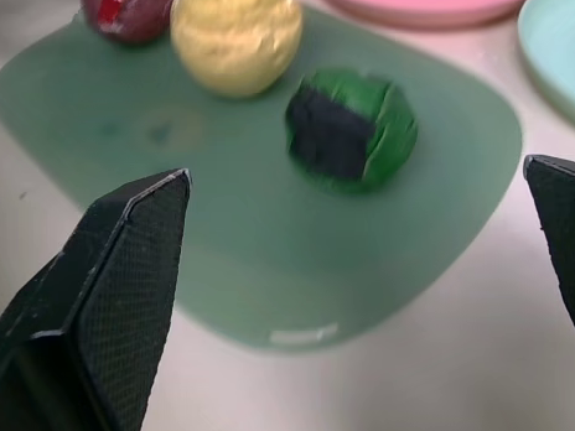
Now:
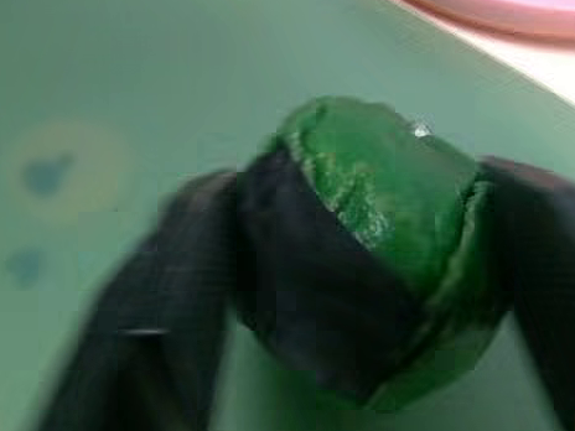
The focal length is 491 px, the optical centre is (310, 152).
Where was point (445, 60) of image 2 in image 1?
[376, 47]
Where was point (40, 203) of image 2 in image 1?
[159, 147]
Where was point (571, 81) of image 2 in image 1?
[453, 50]
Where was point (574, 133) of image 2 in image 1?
[451, 77]
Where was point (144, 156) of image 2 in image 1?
[209, 118]
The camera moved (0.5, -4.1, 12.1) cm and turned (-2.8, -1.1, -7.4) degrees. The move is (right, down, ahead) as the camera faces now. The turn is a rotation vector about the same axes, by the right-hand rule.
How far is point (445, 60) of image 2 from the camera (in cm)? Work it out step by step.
Match in image 1: (376, 47)
Lens distortion: small
Corrected for the turn = (376, 47) rotated by (2.8, 1.1, 7.4) degrees = (401, 32)
Disparity in x = 401 - 445 = -44 px
Pixels from centre = 401 - 310 = 91 px
Depth = (focal length × move right - pixels from centre × move ahead) / disparity = (491 × 0.5 - 91 × 12.1) / (-44) = (245.5 - 1101.1) / (-44) = -855.6 / (-44) = 19.4 cm
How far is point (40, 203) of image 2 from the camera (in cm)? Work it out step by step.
Match in image 1: (159, 147)
Lens distortion: small
Corrected for the turn = (159, 147) rotated by (2.8, 1.1, 7.4) degrees = (172, 104)
Disparity in x = 172 - 40 = 132 px
Pixels from centre = 172 - 310 = -138 px
Depth = (focal length × move right - pixels from centre × move ahead) / disparity = (491 × 0.5 - (-138) × 12.1) / 132 = (245.5 - (-1669.8)) / 132 = 1915.3 / 132 = 14.5 cm
